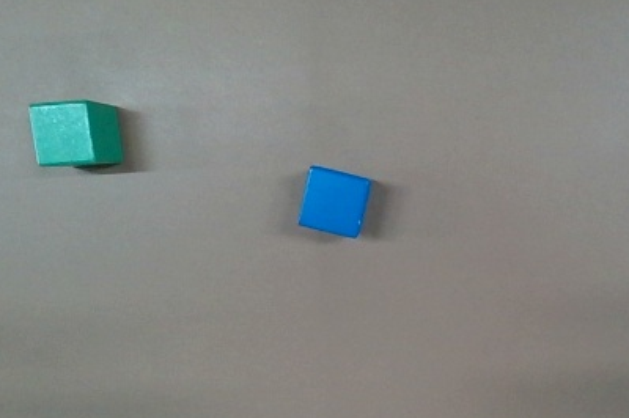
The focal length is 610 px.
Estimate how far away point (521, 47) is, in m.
0.51
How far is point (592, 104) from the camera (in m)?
0.52
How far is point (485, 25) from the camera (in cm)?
50.6
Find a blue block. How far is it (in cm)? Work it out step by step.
Location: (334, 205)
Opposite edges: (326, 232), (342, 171)
Size in the image = sqrt((342 - 326)^2 + (232 - 171)^2) = 63 px
Actual size: about 4.8 cm
Depth = focal length * actual size / size in the image = 610 * 4.8 / 63 = 46.5 cm
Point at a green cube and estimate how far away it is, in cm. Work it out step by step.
Location: (74, 134)
Opposite edges: (76, 101), (76, 165)
Size in the image = 165 - 101 = 64 px
Actual size: about 5.1 cm
Depth = focal length * actual size / size in the image = 610 * 5.1 / 64 = 48.6 cm
